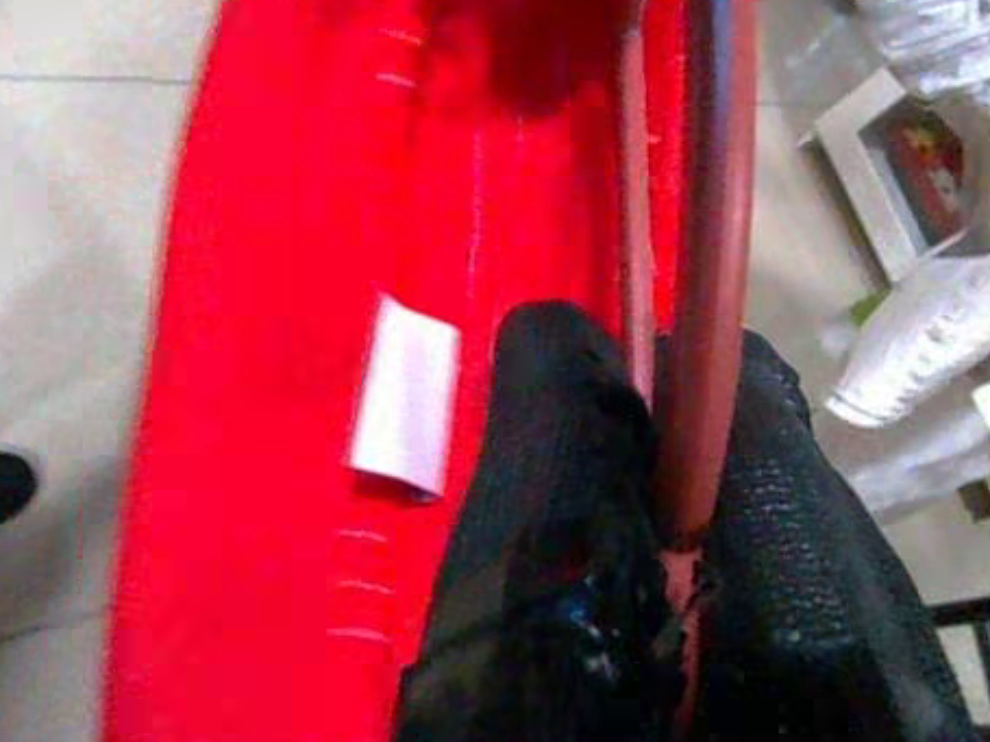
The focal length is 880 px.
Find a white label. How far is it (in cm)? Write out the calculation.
Location: (412, 366)
Endpoints: (396, 476), (426, 316)
Size in pixels = √((426 − 396)² + (476 − 316)²) = 163 px
True size ≈ 3.0 cm
Depth = focal length × true size ÷ size in pixels = 880 × 3.0 ÷ 163 = 16.2 cm
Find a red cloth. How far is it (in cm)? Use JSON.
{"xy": [403, 129], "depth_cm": 16.8}
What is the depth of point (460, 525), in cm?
6.3
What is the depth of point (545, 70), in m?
0.178
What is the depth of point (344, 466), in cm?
15.1
